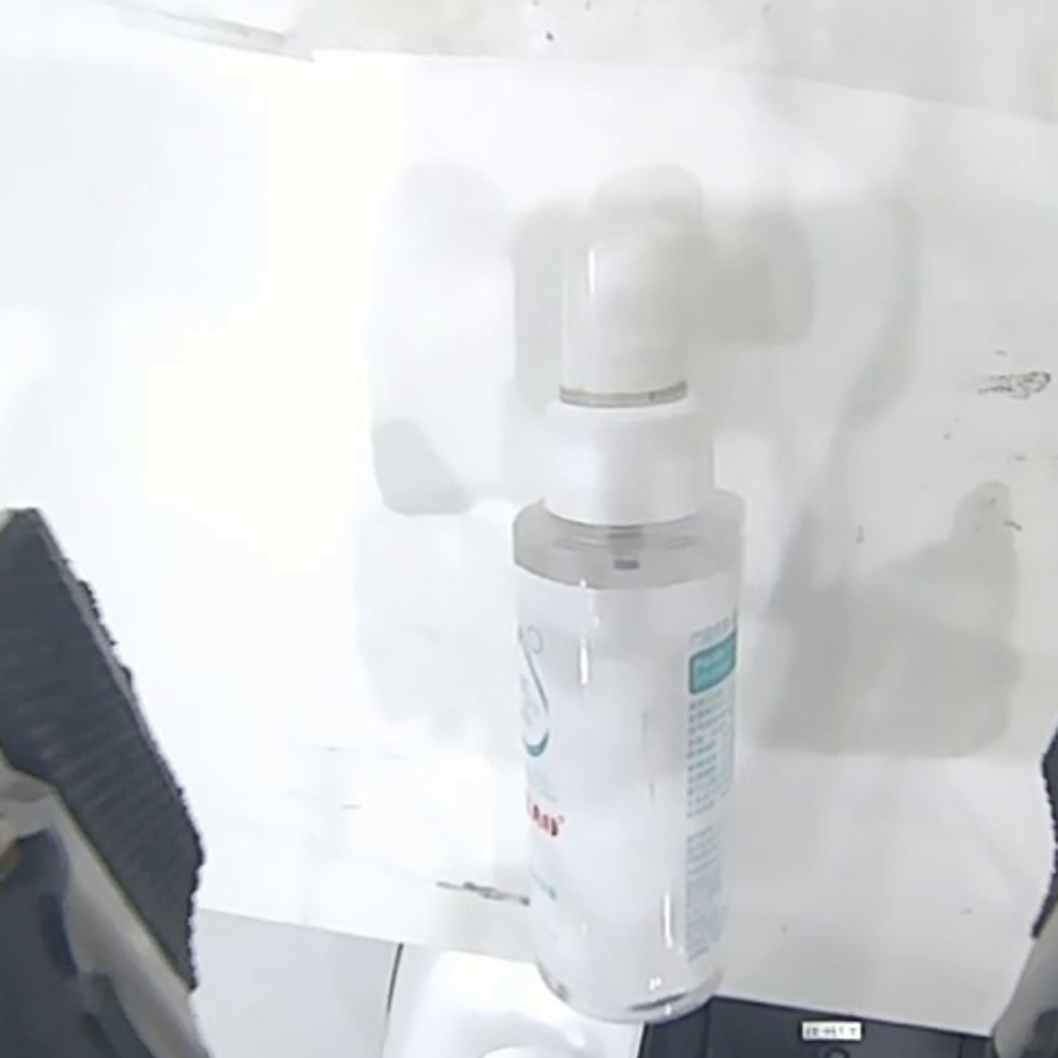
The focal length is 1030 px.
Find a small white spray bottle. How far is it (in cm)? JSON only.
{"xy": [634, 541], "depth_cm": 16.8}
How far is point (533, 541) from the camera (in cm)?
17.4
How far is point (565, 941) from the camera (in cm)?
19.1
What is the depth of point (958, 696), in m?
0.210
